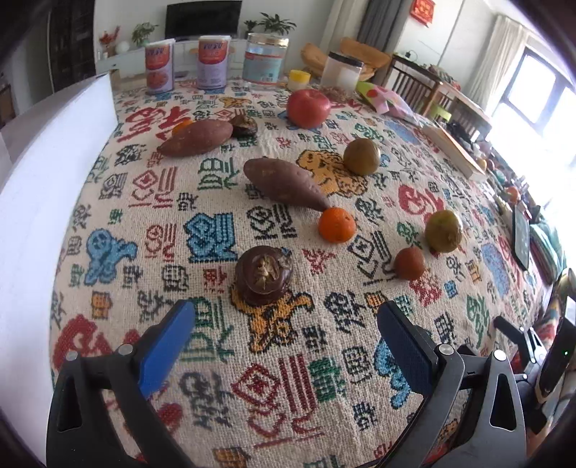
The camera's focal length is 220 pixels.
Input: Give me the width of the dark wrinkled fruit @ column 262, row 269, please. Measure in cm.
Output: 3.9 cm
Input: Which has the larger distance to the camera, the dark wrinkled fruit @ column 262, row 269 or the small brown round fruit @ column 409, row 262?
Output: The small brown round fruit
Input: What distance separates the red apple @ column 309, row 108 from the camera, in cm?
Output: 27.9 cm
